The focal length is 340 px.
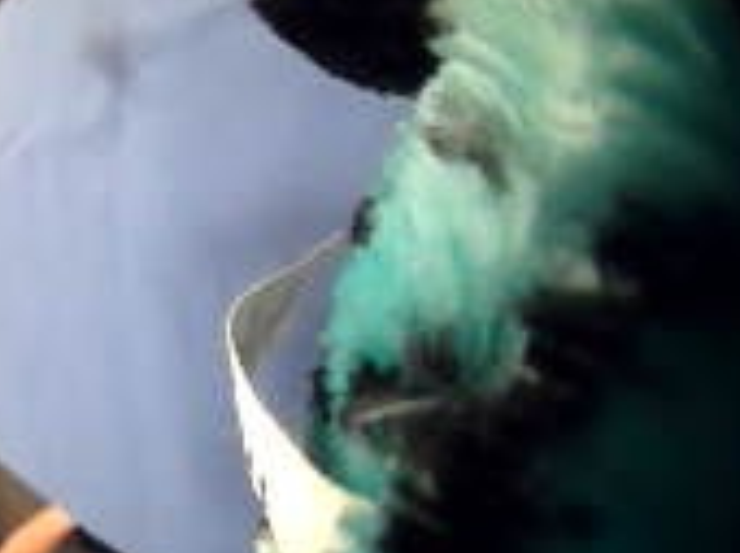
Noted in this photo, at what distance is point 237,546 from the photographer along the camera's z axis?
0.102 m

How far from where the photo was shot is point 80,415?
0.111m

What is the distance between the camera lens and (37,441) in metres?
0.115

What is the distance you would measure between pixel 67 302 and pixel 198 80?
4.76 inches

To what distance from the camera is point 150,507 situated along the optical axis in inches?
4.19

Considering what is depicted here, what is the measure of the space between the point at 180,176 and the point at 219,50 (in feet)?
0.171

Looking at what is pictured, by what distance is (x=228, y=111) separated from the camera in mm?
104

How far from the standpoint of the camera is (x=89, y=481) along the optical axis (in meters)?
0.110

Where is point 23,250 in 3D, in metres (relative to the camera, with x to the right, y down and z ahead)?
(-0.185, -0.016, 0.118)

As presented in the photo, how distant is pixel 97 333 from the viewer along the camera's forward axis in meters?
0.111

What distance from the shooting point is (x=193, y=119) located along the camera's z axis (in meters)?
0.106

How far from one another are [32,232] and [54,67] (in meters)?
0.109

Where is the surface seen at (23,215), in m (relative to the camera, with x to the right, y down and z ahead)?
(-0.187, -0.038, 0.118)

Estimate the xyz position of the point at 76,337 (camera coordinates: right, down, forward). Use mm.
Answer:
(-129, 31, 112)

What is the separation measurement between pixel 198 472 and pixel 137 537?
0.204 feet

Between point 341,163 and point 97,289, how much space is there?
11.3 cm

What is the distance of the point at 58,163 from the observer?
0.376 ft

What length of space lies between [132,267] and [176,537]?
12.0 centimetres
